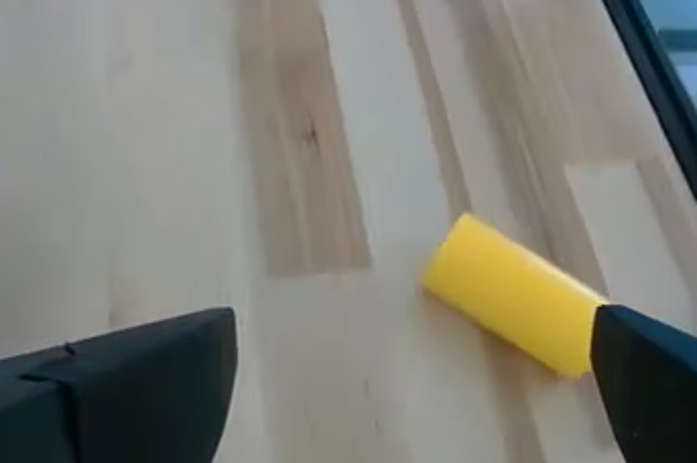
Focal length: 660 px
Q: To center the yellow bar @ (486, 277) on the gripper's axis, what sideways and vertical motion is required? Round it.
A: 0.03 m right, then 0.03 m down.
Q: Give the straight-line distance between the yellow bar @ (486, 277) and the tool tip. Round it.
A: Approximately 0.11 m.
